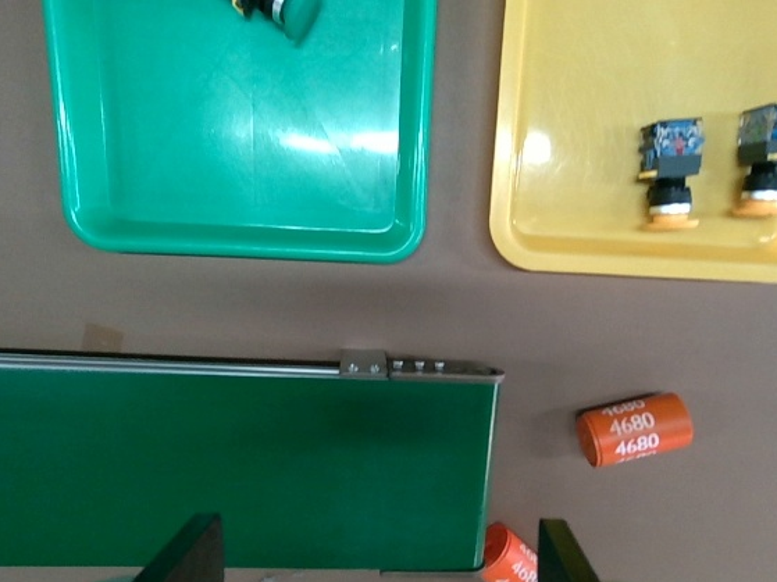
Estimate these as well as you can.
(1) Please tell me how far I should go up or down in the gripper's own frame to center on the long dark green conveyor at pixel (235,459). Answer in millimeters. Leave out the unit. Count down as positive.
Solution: 50
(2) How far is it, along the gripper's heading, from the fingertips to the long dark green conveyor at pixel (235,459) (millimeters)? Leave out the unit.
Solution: 206
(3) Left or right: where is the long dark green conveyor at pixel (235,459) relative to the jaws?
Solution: left
